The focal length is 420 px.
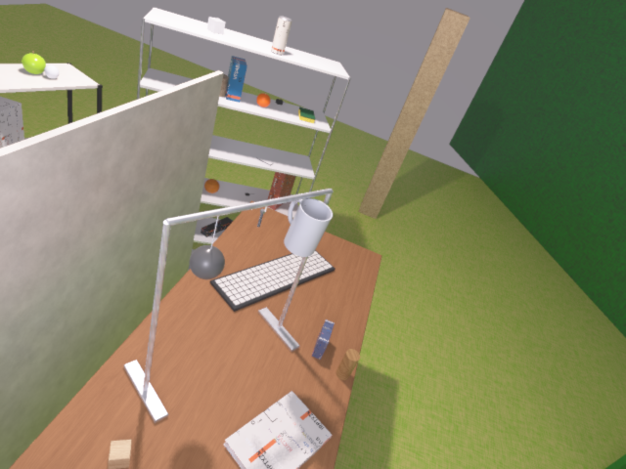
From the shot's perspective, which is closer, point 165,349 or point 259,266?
point 165,349

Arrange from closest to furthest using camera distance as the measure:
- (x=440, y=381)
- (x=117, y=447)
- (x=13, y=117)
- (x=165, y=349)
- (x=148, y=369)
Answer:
(x=117, y=447), (x=148, y=369), (x=165, y=349), (x=13, y=117), (x=440, y=381)

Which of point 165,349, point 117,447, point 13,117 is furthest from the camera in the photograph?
point 13,117

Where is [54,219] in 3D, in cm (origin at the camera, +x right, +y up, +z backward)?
(-57.8, 3.4, -93.7)

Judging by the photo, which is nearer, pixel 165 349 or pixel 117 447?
pixel 117 447

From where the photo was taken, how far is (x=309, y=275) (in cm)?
141.2

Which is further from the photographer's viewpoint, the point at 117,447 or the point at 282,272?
the point at 282,272

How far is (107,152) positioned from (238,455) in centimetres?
76.0

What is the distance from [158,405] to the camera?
35.74 inches

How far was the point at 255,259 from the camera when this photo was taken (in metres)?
1.418

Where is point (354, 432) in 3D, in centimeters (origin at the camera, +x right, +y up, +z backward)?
(18.0, -86.0, -182.1)

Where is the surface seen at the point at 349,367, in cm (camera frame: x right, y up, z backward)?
(9.6, -34.9, -109.6)

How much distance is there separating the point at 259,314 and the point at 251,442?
38.7 cm

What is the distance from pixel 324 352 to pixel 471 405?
135.0cm

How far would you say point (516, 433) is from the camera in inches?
82.08

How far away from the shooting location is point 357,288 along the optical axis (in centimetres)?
145.7

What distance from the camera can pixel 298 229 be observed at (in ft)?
2.876

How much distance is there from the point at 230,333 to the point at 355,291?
1.589 ft

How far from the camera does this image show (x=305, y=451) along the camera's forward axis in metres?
0.917

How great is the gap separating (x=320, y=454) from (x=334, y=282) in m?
0.603

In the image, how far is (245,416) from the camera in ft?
3.152

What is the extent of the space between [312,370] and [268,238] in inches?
22.19

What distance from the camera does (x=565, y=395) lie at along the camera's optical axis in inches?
95.06
